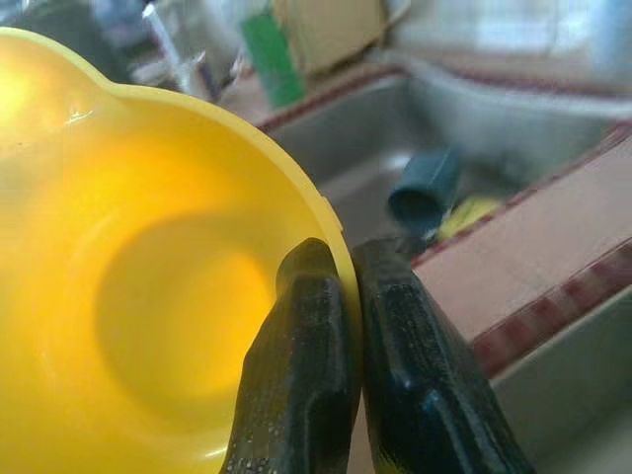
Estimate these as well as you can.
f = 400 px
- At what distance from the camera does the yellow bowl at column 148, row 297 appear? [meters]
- 0.136 m
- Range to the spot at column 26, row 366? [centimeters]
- 12.8 cm
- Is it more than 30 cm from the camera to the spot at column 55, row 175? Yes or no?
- no
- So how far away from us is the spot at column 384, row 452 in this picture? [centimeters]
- 6.3 cm
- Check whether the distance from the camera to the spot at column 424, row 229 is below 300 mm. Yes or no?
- no
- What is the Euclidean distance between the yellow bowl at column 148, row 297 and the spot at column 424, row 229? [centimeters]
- 41.7 cm
